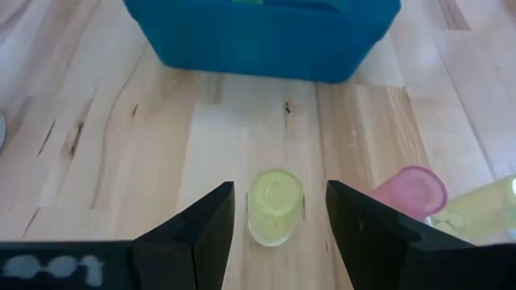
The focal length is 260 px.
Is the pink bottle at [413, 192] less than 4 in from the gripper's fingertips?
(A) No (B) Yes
(B) Yes
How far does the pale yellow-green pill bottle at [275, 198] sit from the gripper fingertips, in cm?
0.4 cm
